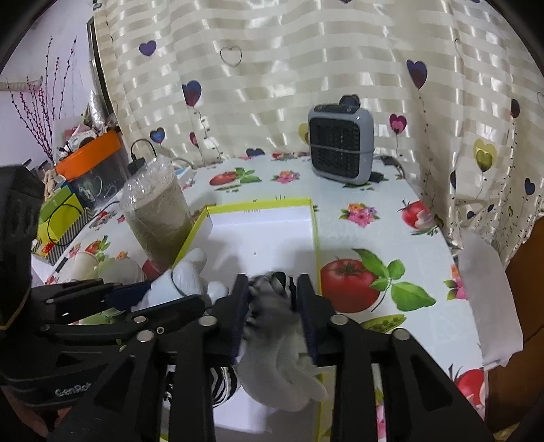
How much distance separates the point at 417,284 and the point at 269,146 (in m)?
0.439

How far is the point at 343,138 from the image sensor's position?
291 mm

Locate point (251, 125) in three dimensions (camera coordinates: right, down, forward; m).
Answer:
(-0.046, -0.243, 0.450)

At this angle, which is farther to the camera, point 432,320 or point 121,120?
point 121,120

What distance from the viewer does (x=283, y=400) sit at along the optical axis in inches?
3.42

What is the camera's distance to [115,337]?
66mm

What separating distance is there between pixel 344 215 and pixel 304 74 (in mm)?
316

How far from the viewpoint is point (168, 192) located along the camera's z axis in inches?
8.66

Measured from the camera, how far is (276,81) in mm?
371

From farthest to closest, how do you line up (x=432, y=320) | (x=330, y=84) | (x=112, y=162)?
(x=112, y=162), (x=330, y=84), (x=432, y=320)

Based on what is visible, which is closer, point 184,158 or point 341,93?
point 341,93

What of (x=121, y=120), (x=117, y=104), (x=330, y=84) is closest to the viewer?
(x=330, y=84)

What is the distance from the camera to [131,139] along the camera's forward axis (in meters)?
0.529

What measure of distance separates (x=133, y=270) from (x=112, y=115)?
0.652 m

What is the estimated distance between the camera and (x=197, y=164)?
0.562 meters

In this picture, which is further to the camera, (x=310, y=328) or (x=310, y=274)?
(x=310, y=274)

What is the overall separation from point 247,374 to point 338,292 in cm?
13.1

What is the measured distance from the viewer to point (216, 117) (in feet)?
1.443

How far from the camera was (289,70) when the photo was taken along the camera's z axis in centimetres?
35.2

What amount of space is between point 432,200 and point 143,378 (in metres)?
0.563

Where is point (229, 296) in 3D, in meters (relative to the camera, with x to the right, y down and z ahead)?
(-0.020, 0.033, 0.096)

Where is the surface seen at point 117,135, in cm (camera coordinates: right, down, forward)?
(-52.6, -31.8, 52.0)

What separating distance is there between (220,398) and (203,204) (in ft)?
1.061
